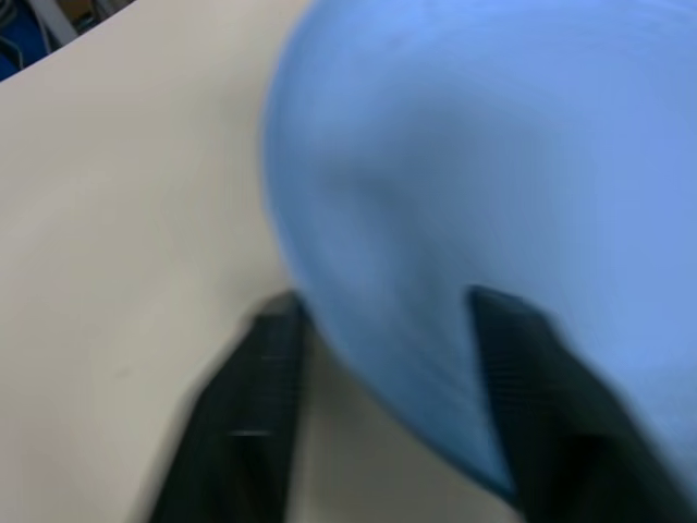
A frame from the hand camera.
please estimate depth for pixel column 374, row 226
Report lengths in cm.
Looks like 11.9 cm.
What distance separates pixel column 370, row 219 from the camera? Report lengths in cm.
Roughly 11.9 cm.
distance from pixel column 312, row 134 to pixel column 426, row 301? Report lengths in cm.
About 6.1 cm, straight-line.
